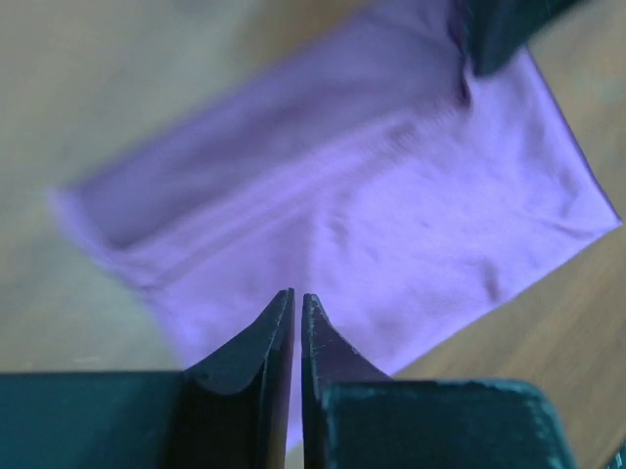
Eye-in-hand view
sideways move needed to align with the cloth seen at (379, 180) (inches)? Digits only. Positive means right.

+1.6

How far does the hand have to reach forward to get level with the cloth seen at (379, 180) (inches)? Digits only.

3.0

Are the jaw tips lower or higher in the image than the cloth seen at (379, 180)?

lower

